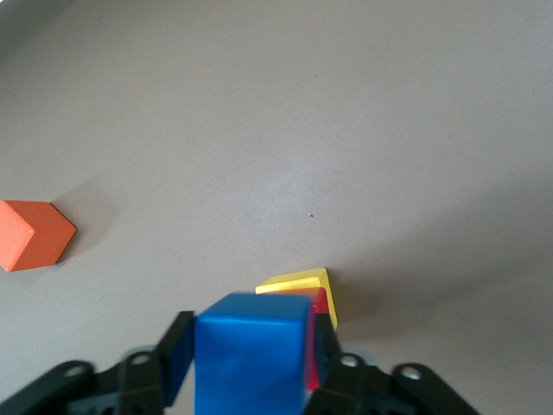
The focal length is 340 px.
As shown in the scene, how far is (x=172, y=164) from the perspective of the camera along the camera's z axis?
0.323 metres

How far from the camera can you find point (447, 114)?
26.5cm

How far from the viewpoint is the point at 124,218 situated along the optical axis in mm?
335

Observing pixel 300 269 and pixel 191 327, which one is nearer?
pixel 191 327

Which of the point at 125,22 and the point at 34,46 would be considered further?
the point at 34,46

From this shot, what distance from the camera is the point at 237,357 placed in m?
0.137

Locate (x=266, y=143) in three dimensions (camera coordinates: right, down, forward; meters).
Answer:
(-0.011, -0.058, 0.301)

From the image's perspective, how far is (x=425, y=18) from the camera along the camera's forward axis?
0.889ft

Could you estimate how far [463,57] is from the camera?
0.863 ft

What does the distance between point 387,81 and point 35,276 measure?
0.407 meters

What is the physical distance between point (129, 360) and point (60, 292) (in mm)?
301

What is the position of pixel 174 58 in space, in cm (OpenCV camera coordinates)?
(-10.3, -14.8, 32.6)

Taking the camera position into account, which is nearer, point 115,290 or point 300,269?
point 300,269

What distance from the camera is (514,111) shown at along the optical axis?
0.253m

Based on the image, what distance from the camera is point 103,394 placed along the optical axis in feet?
0.342

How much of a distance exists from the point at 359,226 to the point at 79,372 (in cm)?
22.0

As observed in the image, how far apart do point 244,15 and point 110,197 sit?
221mm

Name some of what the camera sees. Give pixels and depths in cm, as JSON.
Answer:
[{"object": "blue block", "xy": [251, 354], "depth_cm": 13.6}]
